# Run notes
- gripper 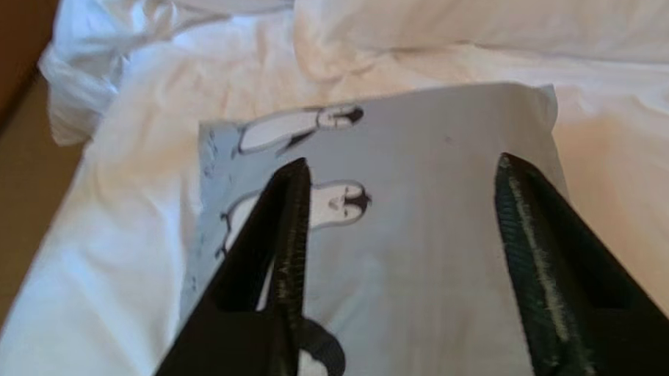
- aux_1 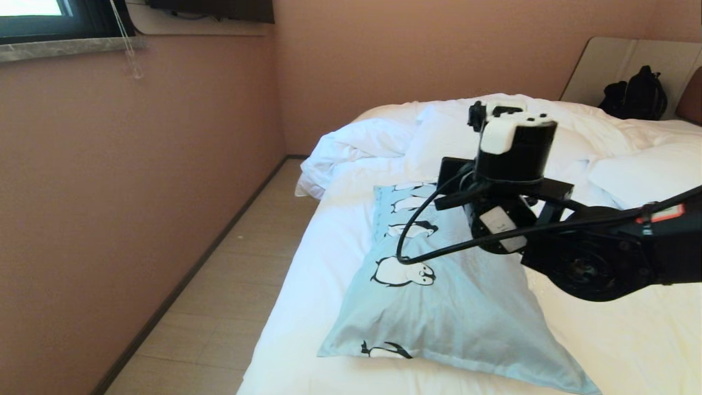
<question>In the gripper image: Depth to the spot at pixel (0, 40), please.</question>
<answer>Approximately 67.3 inches</answer>
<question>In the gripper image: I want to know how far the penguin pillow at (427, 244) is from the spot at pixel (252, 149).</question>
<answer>Approximately 7.8 inches</answer>
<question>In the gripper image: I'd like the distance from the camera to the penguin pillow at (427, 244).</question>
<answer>Approximately 11.5 inches</answer>
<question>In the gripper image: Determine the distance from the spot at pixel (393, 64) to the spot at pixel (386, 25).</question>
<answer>Approximately 2.4 inches</answer>
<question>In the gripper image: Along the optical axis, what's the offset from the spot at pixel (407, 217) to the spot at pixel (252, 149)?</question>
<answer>Approximately 4.6 inches</answer>
